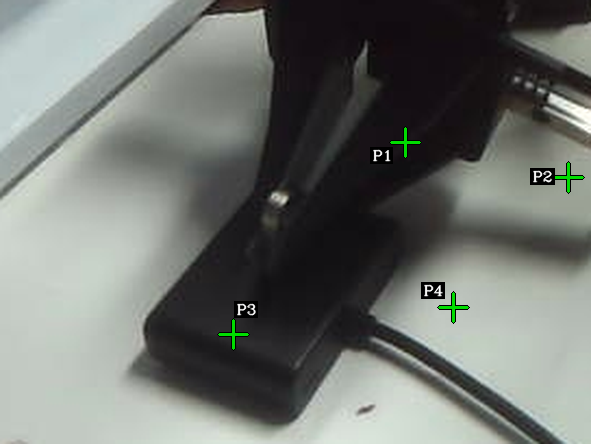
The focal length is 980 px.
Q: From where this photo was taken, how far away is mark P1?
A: 11.6 in
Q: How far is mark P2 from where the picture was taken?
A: 13.7 in
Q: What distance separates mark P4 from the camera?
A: 12.1 in
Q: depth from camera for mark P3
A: 11.1 in
